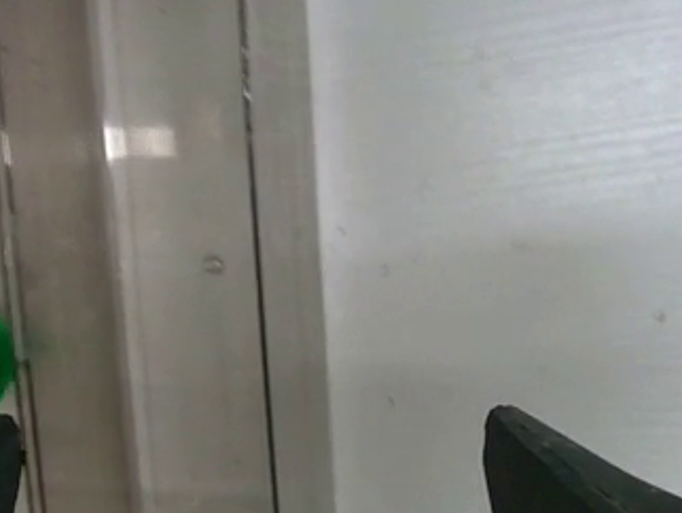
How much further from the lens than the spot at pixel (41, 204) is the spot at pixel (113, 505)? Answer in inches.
1.8

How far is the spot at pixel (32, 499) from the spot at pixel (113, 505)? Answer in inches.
2.6

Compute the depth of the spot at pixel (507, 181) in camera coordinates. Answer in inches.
10.4

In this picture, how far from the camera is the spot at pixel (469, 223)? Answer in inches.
10.6

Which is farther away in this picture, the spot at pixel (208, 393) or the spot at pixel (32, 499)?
spot at pixel (208, 393)

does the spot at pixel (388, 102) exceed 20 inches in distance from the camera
no

